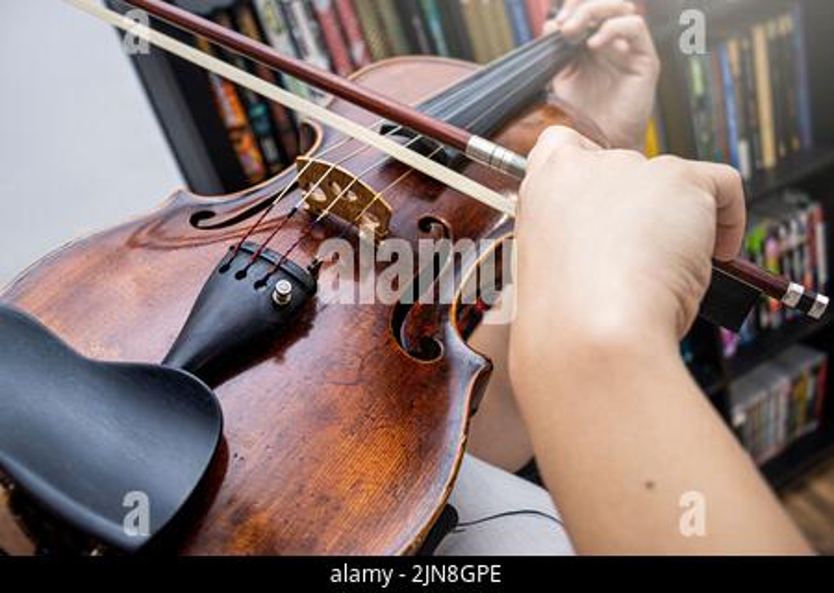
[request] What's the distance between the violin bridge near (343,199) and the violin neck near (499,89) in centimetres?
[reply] 11.2 centimetres
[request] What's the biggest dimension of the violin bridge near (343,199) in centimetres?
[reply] 4.4 centimetres
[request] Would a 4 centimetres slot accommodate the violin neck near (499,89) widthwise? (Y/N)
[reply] Y
